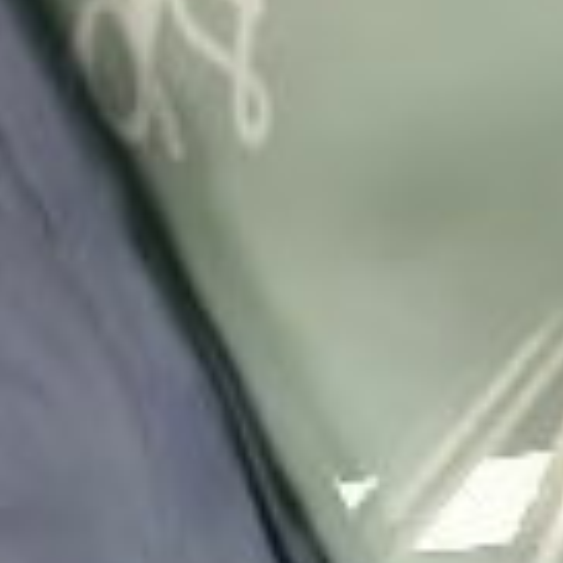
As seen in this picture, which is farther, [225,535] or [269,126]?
[225,535]

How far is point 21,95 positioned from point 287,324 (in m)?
0.043

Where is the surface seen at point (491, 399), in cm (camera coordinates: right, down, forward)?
(2.5, 1.4, 16.7)

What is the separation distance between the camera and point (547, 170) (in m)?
0.146

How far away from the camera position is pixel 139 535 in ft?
0.735

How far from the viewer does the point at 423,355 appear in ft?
0.556

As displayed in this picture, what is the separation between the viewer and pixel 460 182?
0.152 m

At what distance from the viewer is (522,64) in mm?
141

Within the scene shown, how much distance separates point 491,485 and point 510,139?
0.049 metres

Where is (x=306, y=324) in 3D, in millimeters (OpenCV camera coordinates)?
(3, 5, 178)

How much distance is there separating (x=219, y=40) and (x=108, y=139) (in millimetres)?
25

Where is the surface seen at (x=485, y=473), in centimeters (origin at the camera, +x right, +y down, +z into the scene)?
(2.5, 2.4, 17.5)

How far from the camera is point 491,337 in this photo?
0.531 feet

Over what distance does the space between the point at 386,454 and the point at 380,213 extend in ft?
0.122

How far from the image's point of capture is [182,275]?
0.185 metres

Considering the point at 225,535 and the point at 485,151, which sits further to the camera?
the point at 225,535

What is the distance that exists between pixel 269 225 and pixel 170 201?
0.047 ft

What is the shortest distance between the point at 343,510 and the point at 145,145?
0.189 feet

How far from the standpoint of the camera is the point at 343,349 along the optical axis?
0.177 m

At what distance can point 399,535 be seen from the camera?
19.0cm

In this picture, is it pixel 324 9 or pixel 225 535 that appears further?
pixel 225 535
